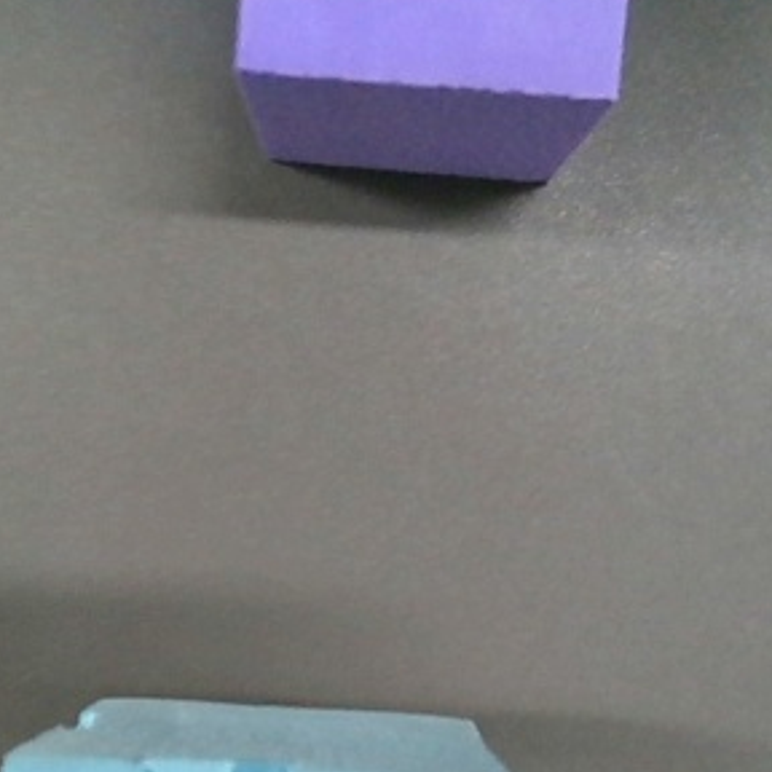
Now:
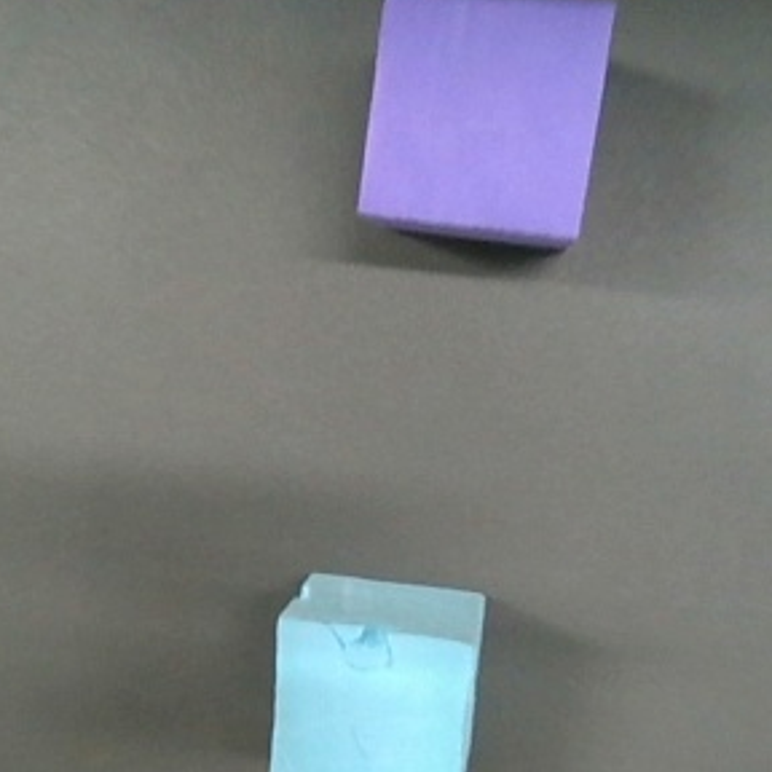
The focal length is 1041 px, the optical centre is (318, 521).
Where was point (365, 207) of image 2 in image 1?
[251, 65]
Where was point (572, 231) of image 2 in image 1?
[605, 92]
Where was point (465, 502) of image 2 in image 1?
[417, 578]
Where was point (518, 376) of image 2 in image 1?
[487, 378]
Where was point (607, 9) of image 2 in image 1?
out of view
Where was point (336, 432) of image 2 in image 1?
[209, 482]
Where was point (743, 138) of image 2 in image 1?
out of view
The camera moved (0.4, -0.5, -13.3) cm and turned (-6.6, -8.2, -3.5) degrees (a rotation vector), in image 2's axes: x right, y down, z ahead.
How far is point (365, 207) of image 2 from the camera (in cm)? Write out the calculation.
Same point in image 1: (251, 65)
Lens distortion: small
Corrected for the turn = (251, 65) rotated by (6.6, 8.2, 3.5) degrees = (434, -87)
Disparity in y = -87 - 207 = -294 px
Pixels from centre = -87 - 521 = -608 px
Depth = (focal length * move down - pixels from centre * move ahead) / disparity = (1041 * (-0.5) - (-608) * (-13.3)) / (-294) = (-520.5 - 8086.4) / (-294) = -8606.9 / (-294) = 29.3 cm
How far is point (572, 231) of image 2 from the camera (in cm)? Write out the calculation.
Same point in image 1: (605, 92)
Lens distortion: small
Corrected for the turn = (605, 92) rotated by (6.6, 8.2, 3.5) degrees = (829, -60)
Disparity in y = -60 - 231 = -291 px
Pixels from centre = -60 - 521 = -581 px
Depth = (focal length * move down - pixels from centre * move ahead) / disparity = (1041 * (-0.5) - (-581) * (-13.3)) / (-291) = (-520.5 - 7727.3) / (-291) = -8247.8 / (-291) = 28.3 cm
